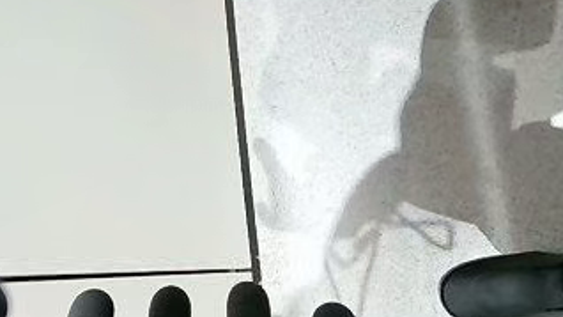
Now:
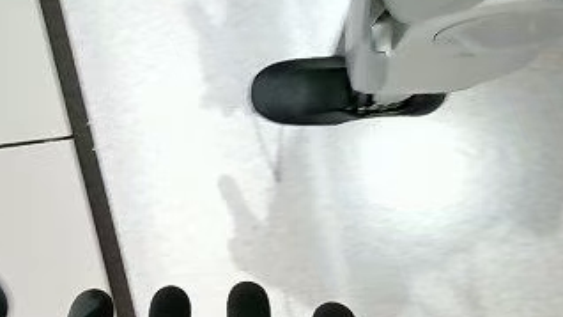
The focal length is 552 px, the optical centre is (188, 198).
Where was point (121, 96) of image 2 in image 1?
[293, 234]
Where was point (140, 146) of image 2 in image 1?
[308, 286]
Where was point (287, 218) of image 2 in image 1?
out of view
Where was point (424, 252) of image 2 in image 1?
out of view
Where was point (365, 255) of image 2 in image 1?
out of view
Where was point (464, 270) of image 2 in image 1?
out of view
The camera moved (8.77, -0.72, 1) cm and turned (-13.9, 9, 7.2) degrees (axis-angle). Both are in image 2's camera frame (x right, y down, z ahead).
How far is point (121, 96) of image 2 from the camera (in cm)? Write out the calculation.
In image 1: (293, 234)
Lens distortion: small
Without the rotation = (293, 234) rotated by (13.9, -9, -7.2) degrees = (201, 92)
Shift in x = 201 - 121 = 80 px
Pixels from centre = 201 - 188 = 13 px
Depth = (focal length * move right - pixels from centre * move ahead) / shift = (552 * 8.77 - 13 * 1) / 80 = (4841.04 - 13) / 80 = 4828.04 / 80 = 60.4 cm
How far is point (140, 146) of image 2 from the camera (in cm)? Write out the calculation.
In image 1: (308, 286)
Lens distortion: small
Without the rotation = (308, 286) rotated by (13.9, -9, -7.2) degrees = (220, 141)
Shift in x = 220 - 140 = 80 px
Pixels from centre = 220 - 188 = 32 px
Depth = (focal length * move right - pixels from centre * move ahead) / shift = (552 * 8.77 - 32 * 1) / 80 = (4841.04 - 32) / 80 = 4809.04 / 80 = 60.1 cm
